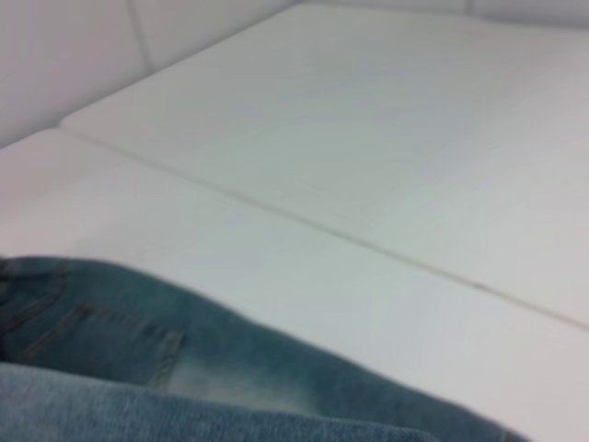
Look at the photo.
Between the spot at pixel (505, 366) and the spot at pixel (21, 276), the more distant from the lens is the spot at pixel (21, 276).
Going straight from the spot at pixel (418, 99) to the spot at pixel (483, 408) covers 47.5 cm.
Along the camera's viewing axis, the spot at pixel (418, 99) is 73.9 cm out.
The spot at pixel (313, 407) appears at a camera distance of 37.7 cm.
In this photo, of the spot at pixel (179, 55) and the spot at pixel (362, 351), the one closer to the camera is the spot at pixel (362, 351).
Relative to the camera, the spot at pixel (483, 408) sits at a depth of 35.7 cm.
A string stretched from the spot at pixel (362, 351) to the spot at pixel (313, 407) would measure 5.7 cm.
